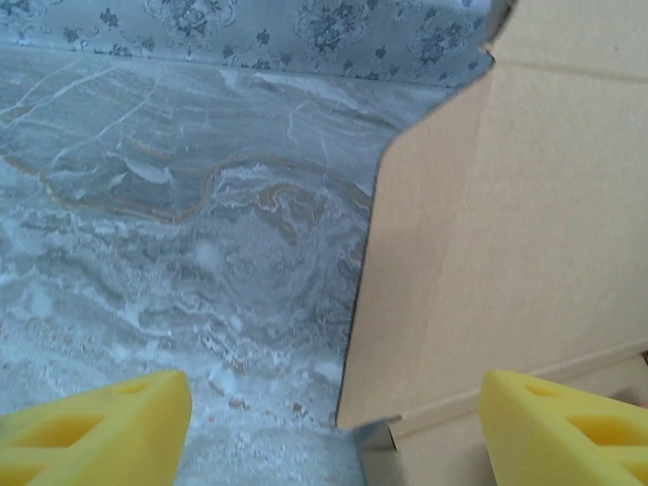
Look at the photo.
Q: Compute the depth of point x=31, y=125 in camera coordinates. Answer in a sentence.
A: I'd estimate 24.9 cm.
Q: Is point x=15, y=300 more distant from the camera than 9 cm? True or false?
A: True.
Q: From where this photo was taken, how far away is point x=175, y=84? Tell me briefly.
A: Roughly 30.2 cm from the viewpoint.
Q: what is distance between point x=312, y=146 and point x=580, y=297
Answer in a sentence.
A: I'd say 21.2 cm.
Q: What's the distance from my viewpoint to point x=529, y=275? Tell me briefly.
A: Depth: 17.9 cm.
